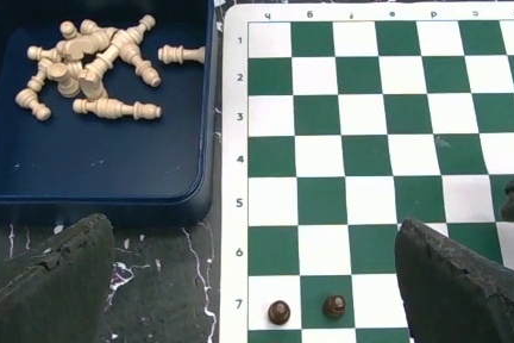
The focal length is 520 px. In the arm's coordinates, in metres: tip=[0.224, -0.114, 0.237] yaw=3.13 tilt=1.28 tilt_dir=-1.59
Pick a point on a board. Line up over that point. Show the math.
Board: at (397, 103)
Where the gripper would land: (253, 320)
Error right in the image ≈ 0.116 m
Error up in the image ≈ 0.170 m
Image right, in the arm's axes = (cos(yaw), sin(yaw)) = (cos(3.13), sin(3.13)) = (-1.000, 0.012)
Image up, in the arm's axes = (-sin(yaw), cos(yaw)) = (-0.012, -1.000)
Move = error right · image right + error up · image up = 0.116 · (-1.000, 0.012) + 0.170 · (-0.012, -1.000) = (-0.118, -0.169) m
Goal = tip + move = (0.224, -0.114) + (-0.118, -0.169) = (0.106, -0.283) m
Distance to move = √((-0.118)² + (-0.169)²) = 0.206 m
Lined up before the move (within 0.02 m)? 0.206 ≥ 0.02, so no
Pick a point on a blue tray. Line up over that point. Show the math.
Blue tray: at (30, 173)
Where the gripper would land: (253, 320)
Error right in the image ≈ -0.173 m
Error up in the image ≈ 0.109 m
Image right, in the arm's axes = (cos(yaw), sin(yaw)) = (cos(3.13), sin(3.13)) = (-1.000, 0.012)
Image up, in the arm's axes = (-sin(yaw), cos(yaw)) = (-0.012, -1.000)
Move = error right · image right + error up · image up = -0.173 · (-1.000, 0.012) + 0.109 · (-0.012, -1.000) = (0.172, -0.111) m
Goal = tip + move = (0.224, -0.114) + (0.172, -0.111) = (0.396, -0.225) m
Distance to move = √(0.172² + (-0.111)²) = 0.205 m
Lined up before the move (within 0.02 m)? 0.205 ≥ 0.02, so no
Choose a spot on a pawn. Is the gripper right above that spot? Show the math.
Pawn: at (26, 99)
Where the gripper would land: (253, 320)
Error right in the image ≈ -0.181 m
Error up in the image ≈ 0.167 m
Image right, in the arm's axes = (cos(yaw), sin(yaw)) = (cos(3.13), sin(3.13)) = (-1.000, 0.012)
Image up, in the arm's axes = (-sin(yaw), cos(yaw)) = (-0.012, -1.000)
Move = error right · image right + error up · image up = -0.181 · (-1.000, 0.012) + 0.167 · (-0.012, -1.000) = (0.179, -0.169) m
Goal = tip + move = (0.224, -0.114) + (0.179, -0.169) = (0.403, -0.283) m
Distance to move = √(0.179² + (-0.169)²) = 0.246 m
Lined up (within 0.02 m)? 0.246 ≥ 0.02, so no
